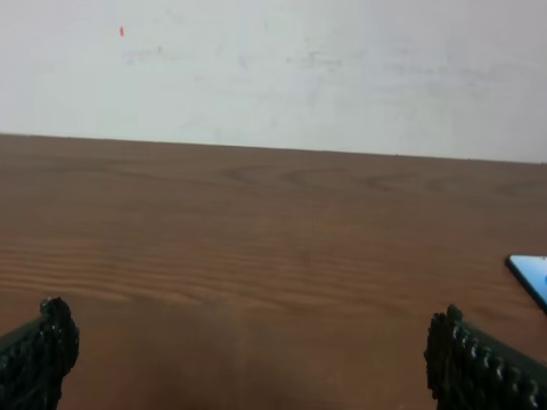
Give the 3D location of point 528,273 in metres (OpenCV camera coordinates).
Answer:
(0.251, 0.068, 0.378)

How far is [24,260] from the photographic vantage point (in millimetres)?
342

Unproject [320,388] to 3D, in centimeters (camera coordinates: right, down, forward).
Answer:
(3.3, 12.9, 26.1)

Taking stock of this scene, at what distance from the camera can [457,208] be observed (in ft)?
1.626

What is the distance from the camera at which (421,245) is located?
41.8 centimetres

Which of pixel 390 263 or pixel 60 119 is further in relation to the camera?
pixel 60 119

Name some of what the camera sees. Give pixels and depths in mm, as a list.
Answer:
- pale wall [261, 68]: 551 mm

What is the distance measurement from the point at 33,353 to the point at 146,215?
1.176 ft

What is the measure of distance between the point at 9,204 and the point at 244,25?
0.384 m

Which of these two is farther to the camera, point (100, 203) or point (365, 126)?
point (365, 126)

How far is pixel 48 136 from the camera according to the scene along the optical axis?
0.591 metres

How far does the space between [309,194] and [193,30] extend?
0.286 meters

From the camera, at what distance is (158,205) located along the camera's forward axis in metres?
0.442

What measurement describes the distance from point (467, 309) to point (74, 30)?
0.599 meters

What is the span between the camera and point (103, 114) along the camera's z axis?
57.7cm

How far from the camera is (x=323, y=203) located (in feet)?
1.570

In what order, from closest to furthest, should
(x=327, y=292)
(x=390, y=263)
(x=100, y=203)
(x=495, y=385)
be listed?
1. (x=495, y=385)
2. (x=327, y=292)
3. (x=390, y=263)
4. (x=100, y=203)

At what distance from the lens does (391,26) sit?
1.735 ft
